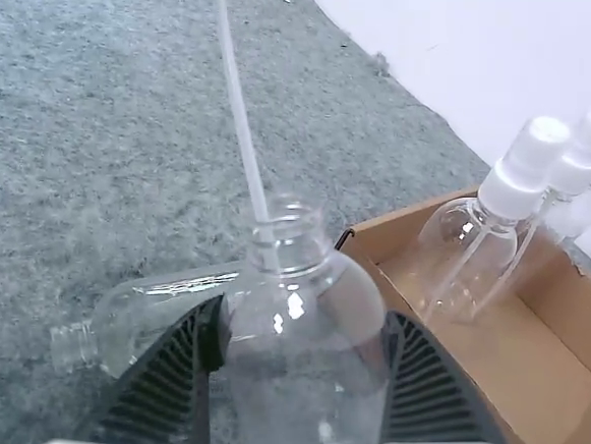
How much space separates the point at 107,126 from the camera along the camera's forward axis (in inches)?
12.21

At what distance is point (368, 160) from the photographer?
1.320ft

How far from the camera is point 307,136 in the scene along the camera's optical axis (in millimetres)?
391

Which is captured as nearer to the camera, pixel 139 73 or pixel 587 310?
pixel 587 310

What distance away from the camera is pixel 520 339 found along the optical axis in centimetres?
30.8

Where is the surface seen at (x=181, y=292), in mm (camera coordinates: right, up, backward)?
(-59, -37, -240)

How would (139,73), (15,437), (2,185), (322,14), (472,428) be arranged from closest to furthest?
(472,428) → (15,437) → (2,185) → (139,73) → (322,14)

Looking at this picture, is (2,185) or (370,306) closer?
(370,306)

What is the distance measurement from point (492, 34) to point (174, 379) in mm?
483

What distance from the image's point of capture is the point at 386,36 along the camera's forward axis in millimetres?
558

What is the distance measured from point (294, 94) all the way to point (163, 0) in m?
0.172

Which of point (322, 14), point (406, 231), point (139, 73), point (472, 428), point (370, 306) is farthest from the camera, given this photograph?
point (322, 14)

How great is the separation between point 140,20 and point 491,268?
0.377 metres

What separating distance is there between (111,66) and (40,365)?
245mm

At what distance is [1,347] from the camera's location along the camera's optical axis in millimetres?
196

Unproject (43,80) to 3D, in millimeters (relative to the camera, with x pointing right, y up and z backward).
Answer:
(-172, 96, -320)

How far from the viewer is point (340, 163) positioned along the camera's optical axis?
381mm

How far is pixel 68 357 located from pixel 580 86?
0.452 m

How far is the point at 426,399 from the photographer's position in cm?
8.9

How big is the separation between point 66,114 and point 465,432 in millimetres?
307

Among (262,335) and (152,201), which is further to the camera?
(152,201)

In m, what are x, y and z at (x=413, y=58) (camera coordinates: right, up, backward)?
(0.138, 0.191, -0.534)

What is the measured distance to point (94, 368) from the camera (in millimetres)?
203
